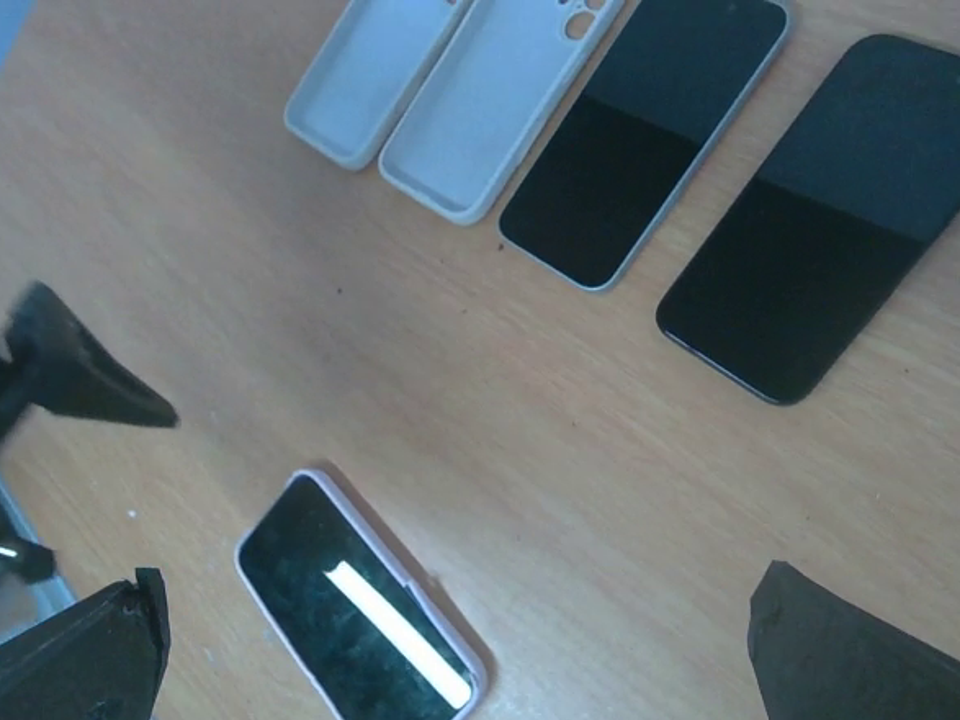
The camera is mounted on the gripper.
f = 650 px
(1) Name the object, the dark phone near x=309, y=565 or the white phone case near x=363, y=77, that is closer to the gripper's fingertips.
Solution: The dark phone
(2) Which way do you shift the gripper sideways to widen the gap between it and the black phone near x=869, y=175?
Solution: Left
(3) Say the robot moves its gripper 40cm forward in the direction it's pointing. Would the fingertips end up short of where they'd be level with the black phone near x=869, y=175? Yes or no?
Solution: No
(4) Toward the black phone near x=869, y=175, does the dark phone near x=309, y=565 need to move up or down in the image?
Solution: Up
